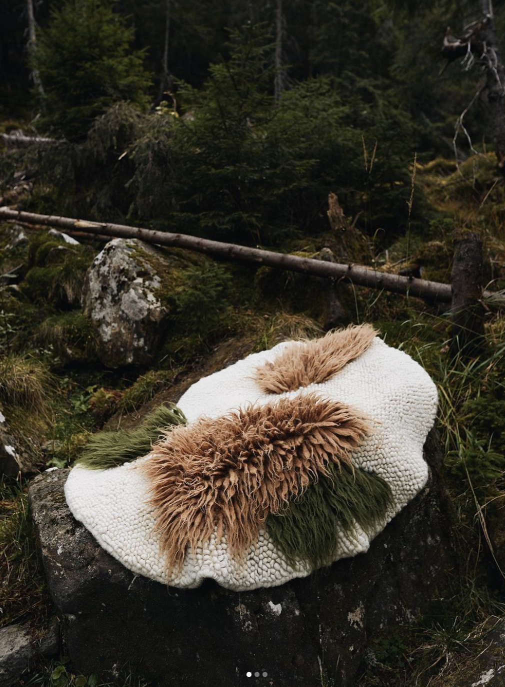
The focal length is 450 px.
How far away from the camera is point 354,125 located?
23.3 ft

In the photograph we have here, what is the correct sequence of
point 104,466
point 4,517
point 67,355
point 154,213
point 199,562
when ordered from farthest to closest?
point 154,213 > point 67,355 > point 4,517 > point 104,466 > point 199,562

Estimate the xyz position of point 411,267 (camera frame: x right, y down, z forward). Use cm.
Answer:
(147, -70, 418)

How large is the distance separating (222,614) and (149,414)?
1.08m

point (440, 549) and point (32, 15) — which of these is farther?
point (32, 15)

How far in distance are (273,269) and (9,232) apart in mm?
4224

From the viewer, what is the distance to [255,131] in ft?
15.7

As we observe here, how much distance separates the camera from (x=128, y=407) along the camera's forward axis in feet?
11.6

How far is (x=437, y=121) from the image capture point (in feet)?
36.7

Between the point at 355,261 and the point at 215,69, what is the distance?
235cm

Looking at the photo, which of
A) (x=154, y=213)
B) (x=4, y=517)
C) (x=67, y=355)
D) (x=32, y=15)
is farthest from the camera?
(x=32, y=15)

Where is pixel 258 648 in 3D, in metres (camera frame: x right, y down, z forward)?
(0.02, 1.22, 1.81)

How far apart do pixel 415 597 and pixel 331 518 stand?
2.41ft

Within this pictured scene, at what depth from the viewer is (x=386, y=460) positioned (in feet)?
6.61

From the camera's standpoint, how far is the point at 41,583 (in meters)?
2.20

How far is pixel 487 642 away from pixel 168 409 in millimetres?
1814

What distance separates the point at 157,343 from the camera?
12.9 feet

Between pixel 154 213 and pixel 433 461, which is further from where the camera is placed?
pixel 154 213

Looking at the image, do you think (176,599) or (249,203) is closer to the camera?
(176,599)

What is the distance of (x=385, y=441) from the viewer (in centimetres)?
204

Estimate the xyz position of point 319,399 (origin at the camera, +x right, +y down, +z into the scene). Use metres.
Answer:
(0.32, 0.26, 2.13)

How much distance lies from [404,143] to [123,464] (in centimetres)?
479

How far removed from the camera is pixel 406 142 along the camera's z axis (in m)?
5.29
